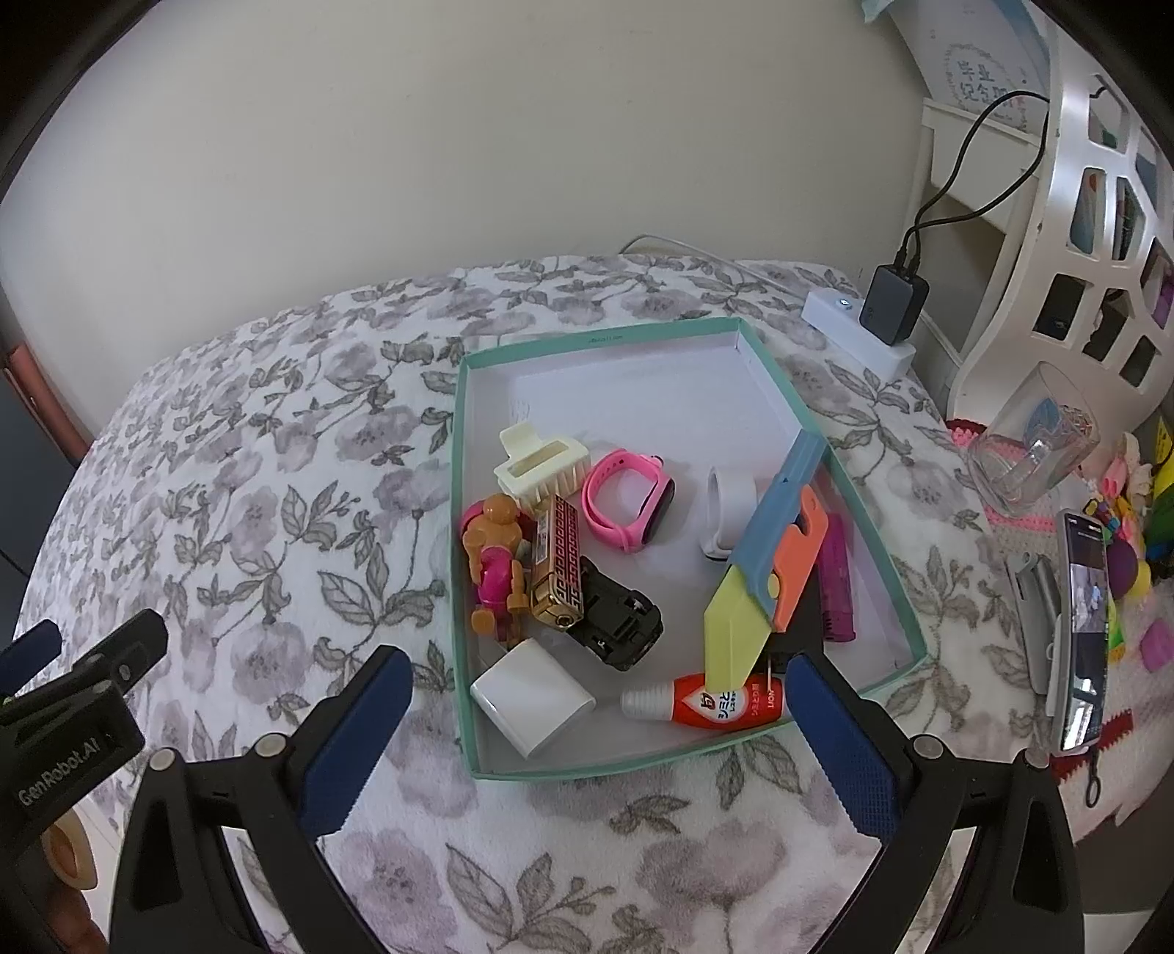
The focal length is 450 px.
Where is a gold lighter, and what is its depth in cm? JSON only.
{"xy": [556, 594], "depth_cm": 19.6}
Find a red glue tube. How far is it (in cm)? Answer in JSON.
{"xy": [682, 700], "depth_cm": 19.0}
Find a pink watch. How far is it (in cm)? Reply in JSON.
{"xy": [629, 538], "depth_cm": 24.3}
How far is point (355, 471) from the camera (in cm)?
31.2
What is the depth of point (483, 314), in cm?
41.7
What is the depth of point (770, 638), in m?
0.19
